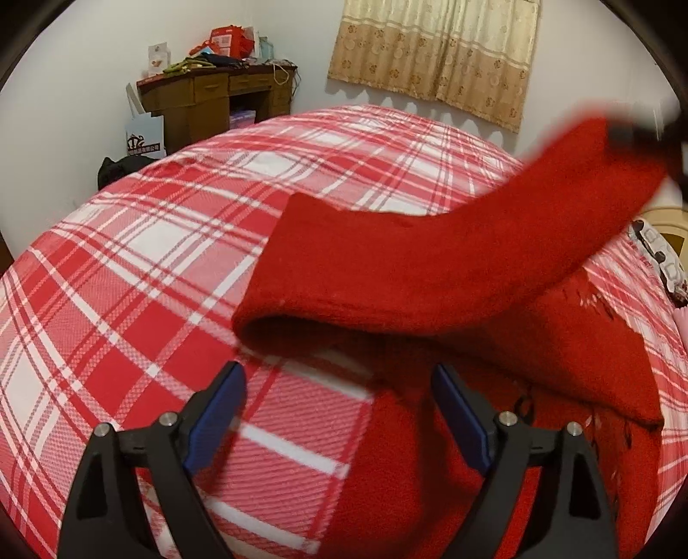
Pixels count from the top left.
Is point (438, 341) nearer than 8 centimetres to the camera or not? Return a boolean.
False
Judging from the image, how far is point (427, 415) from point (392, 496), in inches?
1.8 inches.
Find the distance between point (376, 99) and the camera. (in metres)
1.748 metres.
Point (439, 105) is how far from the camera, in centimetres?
159.7 centimetres.
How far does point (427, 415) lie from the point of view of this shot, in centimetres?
12.0 centimetres.
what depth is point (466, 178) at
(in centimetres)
40.8 centimetres.
